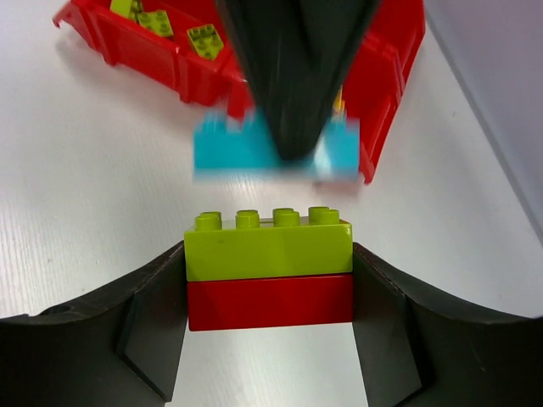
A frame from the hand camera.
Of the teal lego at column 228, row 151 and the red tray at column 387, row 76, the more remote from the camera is the red tray.
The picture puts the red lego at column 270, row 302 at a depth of 12.5 centimetres.
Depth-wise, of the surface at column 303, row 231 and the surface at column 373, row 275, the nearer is the surface at column 373, row 275.
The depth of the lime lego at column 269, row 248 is 12.3 centimetres.
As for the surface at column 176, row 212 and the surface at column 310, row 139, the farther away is the surface at column 176, row 212.
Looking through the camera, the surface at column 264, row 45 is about 11.1 centimetres away.
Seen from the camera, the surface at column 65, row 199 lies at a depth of 30.6 centimetres.
